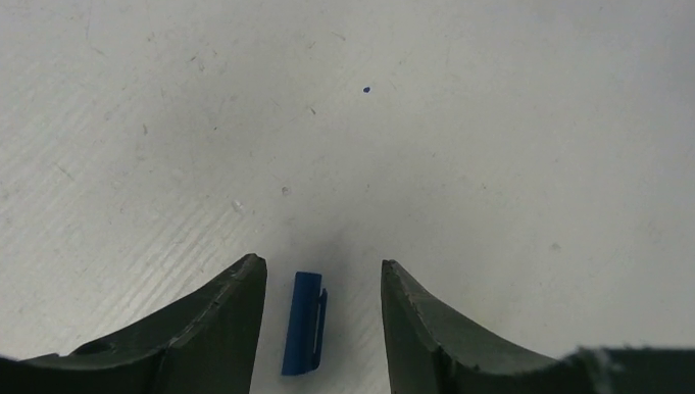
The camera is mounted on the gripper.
### Depth-wise, which is further back, point [692, 40] or point [78, 187]?
point [692, 40]

### What distance separates the small blue cap located at [303, 325] from the camera? In mm, please.
about 181mm

### Say whether point [175, 293] is located less than 300mm from the camera that shot this. (Y/N)
Y

